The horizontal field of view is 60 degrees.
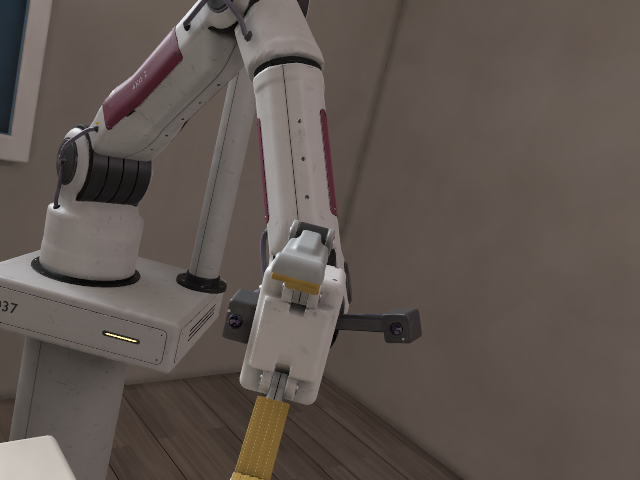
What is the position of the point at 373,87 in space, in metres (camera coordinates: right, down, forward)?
(0.262, -0.748, 2.691)

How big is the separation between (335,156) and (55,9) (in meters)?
1.342

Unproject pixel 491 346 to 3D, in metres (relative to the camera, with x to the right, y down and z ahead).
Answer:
(0.681, 0.423, 2.179)

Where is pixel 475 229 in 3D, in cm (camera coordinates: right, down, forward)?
(64.2, -4.3, 226.6)

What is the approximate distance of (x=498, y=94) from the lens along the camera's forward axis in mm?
2227

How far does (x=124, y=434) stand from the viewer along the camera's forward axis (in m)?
1.969

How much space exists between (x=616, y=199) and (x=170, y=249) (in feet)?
5.493

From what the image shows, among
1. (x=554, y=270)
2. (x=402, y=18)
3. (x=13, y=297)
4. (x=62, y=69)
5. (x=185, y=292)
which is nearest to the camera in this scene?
(x=13, y=297)

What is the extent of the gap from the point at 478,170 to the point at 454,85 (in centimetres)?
40.7

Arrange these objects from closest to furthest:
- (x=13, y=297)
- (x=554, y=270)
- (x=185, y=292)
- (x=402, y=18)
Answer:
1. (x=13, y=297)
2. (x=185, y=292)
3. (x=554, y=270)
4. (x=402, y=18)

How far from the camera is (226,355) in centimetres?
260.0

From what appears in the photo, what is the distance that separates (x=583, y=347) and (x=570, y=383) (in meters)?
0.139

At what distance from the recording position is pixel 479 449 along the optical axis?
7.182 feet

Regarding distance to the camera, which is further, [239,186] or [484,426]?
[239,186]

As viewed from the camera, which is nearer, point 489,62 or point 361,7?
point 489,62

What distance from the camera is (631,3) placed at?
187.4cm

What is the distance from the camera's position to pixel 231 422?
222.0cm

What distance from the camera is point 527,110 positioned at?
83.85 inches

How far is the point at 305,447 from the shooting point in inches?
85.65

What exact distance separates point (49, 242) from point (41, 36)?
1.123 meters

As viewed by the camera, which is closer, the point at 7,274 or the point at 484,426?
the point at 7,274

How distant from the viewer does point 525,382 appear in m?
2.066

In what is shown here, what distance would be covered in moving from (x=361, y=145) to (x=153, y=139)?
6.753 ft
